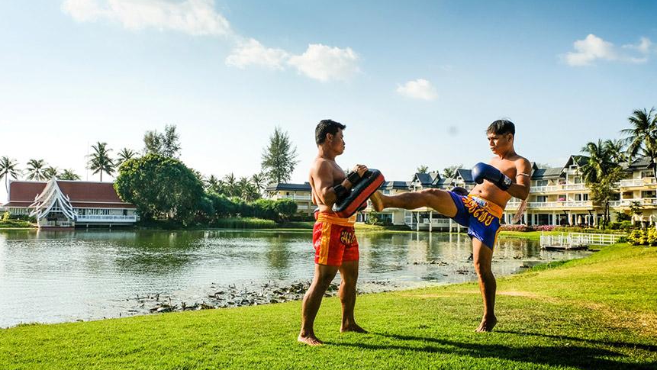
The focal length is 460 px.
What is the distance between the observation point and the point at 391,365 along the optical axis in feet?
14.1

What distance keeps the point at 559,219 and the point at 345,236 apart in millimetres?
69701

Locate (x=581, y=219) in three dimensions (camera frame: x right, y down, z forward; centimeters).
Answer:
(3475, 473, 6397)

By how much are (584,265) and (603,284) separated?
29.5 feet

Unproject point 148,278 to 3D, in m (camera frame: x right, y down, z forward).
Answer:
(-7.62, 3.97, 19.54)

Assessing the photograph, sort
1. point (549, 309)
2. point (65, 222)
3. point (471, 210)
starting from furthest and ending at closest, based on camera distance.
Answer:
point (65, 222)
point (549, 309)
point (471, 210)

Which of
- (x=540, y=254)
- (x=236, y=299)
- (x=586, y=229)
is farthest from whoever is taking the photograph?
(x=586, y=229)

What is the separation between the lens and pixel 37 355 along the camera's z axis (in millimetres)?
5206

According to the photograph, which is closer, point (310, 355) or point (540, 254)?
point (310, 355)

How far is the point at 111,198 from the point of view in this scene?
2703 inches

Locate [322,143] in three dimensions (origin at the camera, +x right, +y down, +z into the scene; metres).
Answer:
(-0.07, -0.50, 5.48)

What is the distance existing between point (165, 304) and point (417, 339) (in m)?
10.7

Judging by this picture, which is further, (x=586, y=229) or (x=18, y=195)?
(x=18, y=195)

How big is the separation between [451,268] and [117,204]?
56597 millimetres

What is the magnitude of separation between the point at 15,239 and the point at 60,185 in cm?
2954

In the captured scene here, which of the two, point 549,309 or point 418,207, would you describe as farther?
point 549,309

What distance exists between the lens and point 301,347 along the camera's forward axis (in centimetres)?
499

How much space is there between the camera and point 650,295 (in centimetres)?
827

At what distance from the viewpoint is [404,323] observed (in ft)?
20.6

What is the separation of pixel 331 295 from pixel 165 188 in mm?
56625

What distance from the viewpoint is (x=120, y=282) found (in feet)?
60.3

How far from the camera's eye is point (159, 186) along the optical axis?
66.1m

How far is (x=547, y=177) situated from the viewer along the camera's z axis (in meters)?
70.3
